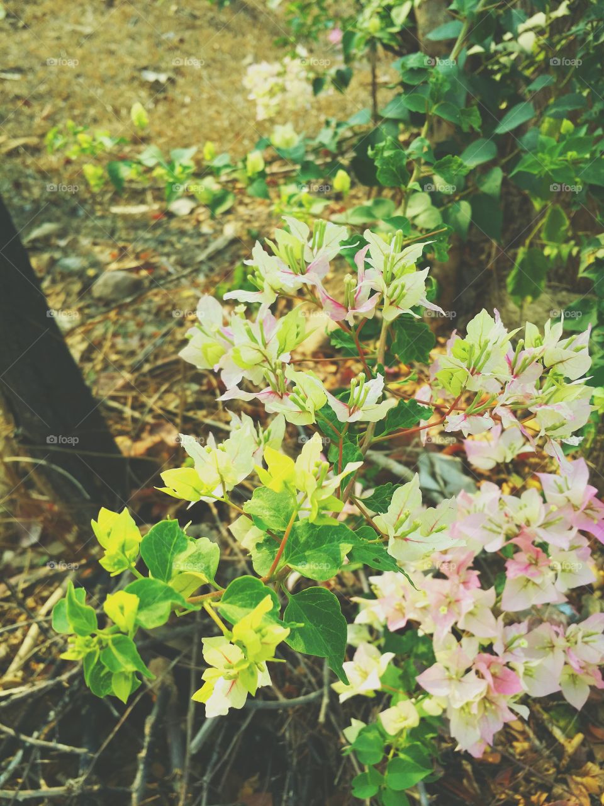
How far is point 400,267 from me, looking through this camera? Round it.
Point 400,267 sits about 49 cm away.
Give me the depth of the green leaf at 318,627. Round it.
I'd say 42 cm.
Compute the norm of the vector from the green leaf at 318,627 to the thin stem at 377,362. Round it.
~21 cm
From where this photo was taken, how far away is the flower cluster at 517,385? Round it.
I'd say 49 cm.
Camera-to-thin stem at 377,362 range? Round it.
Looks like 56 cm.
